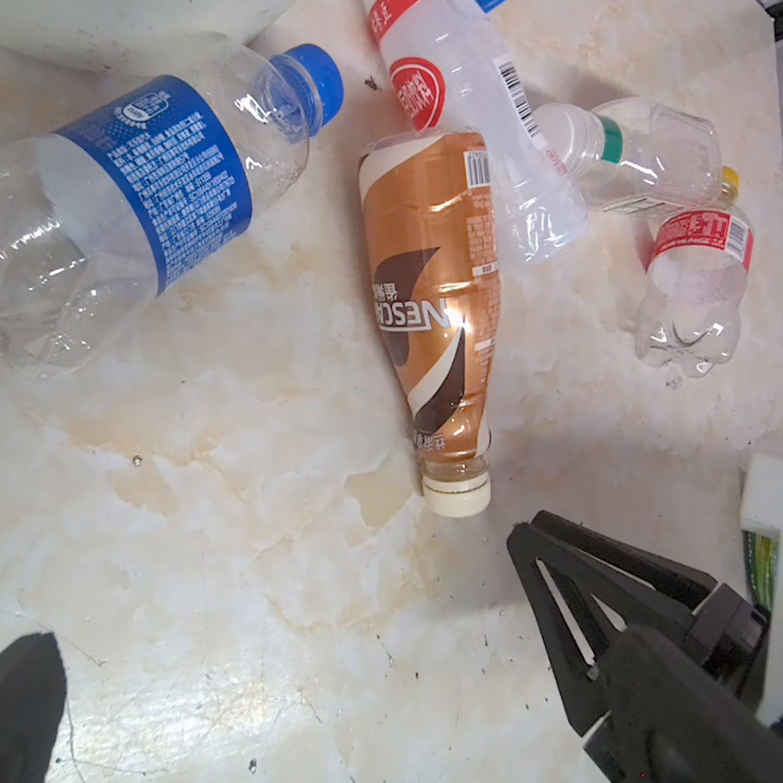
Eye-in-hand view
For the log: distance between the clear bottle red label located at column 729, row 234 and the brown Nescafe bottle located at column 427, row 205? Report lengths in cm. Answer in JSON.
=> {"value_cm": 28.5}
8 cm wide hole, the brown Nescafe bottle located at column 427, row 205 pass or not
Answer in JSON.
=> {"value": true}
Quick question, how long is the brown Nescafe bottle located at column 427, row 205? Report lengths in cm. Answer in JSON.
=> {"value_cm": 16.6}
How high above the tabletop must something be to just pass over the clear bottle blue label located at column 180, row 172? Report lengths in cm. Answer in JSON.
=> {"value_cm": 6.0}
